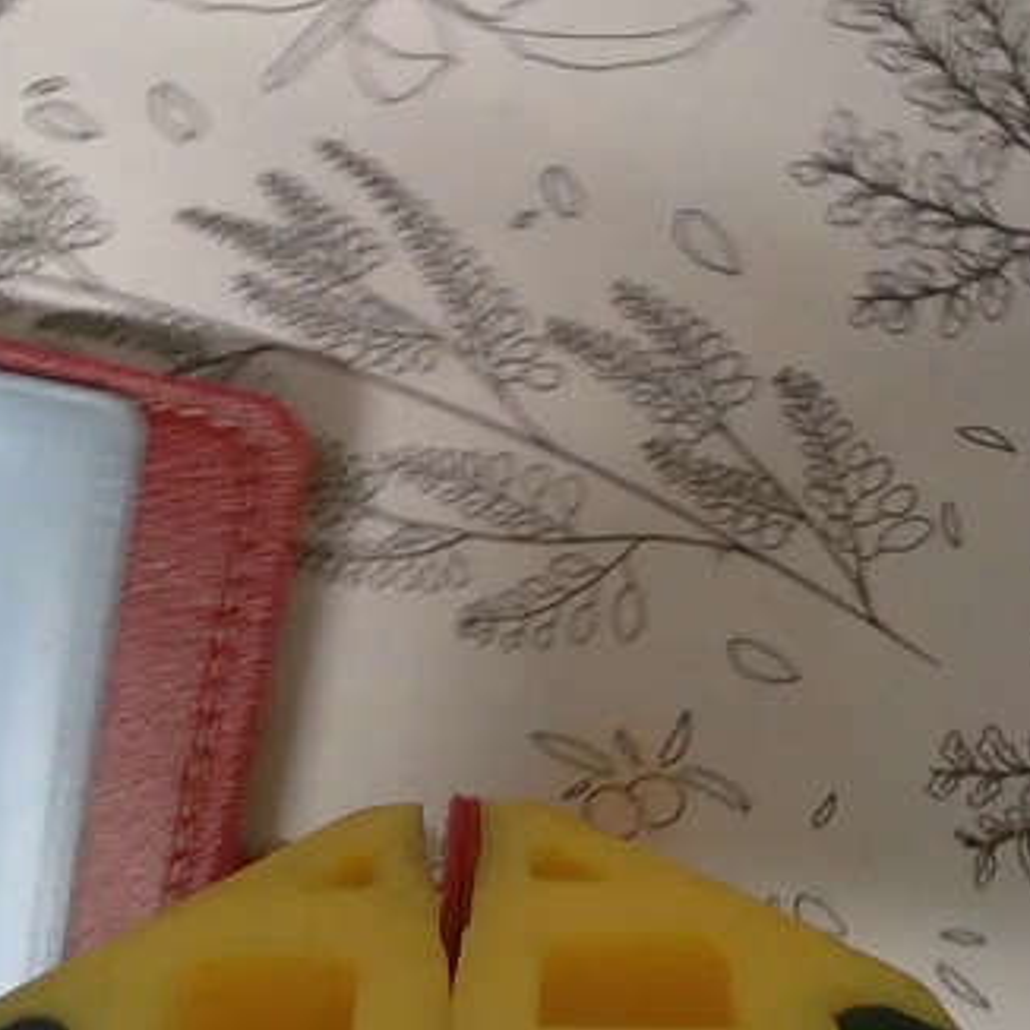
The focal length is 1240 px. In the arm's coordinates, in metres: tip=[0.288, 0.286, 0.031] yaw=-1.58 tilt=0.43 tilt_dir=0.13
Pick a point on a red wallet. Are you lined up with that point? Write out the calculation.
Red wallet: pixel (216, 529)
Where the gripper would land: (457, 796)
Error right in the picture ≈ -0.021 m
Error up in the picture ≈ 0.025 m
Picture right, in the arm's axes = (cos(yaw), sin(yaw)) = (cos(-1.58), sin(-1.58)) = (-0.009, -1.000)
Picture up, in the arm's axes = (-sin(yaw), cos(yaw)) = (1.000, -0.009)
Move = error right * picture right + error up * picture up = -0.021 * (-0.009, -1.000) + 0.025 * (1.000, -0.009) = (0.025, 0.021) m
Goal = tip + move = (0.288, 0.286) + (0.025, 0.021) = (0.313, 0.307) m
Distance to move = sqrt(0.025^2 + 0.021^2) = 0.033 m
Lined up (within 0.02 m)? 0.033 >= 0.02, so no
